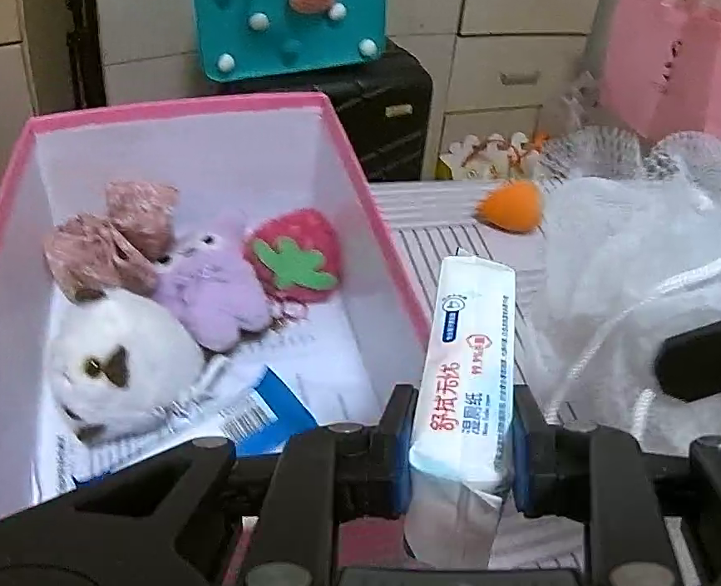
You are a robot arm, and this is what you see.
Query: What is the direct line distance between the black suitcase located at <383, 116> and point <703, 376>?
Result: 36.2 inches
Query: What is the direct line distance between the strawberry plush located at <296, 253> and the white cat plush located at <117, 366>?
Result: 5.5 inches
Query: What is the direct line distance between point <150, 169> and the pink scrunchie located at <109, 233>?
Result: 3.3 inches
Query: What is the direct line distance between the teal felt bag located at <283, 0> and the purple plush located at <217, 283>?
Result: 25.3 inches
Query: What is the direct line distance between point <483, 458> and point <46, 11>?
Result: 50.7 inches
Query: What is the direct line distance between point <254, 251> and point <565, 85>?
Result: 47.3 inches
